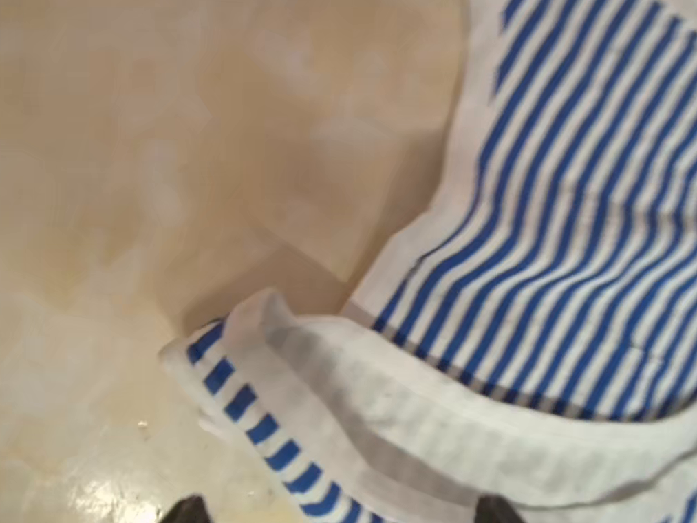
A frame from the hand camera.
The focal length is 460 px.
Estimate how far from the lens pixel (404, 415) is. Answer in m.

0.168

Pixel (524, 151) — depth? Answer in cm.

17.4

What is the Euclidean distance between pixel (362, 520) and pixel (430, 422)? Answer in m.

0.039

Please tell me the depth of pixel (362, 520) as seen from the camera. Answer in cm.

15.8

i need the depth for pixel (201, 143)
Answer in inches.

6.1

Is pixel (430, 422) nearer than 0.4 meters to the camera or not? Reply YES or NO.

YES

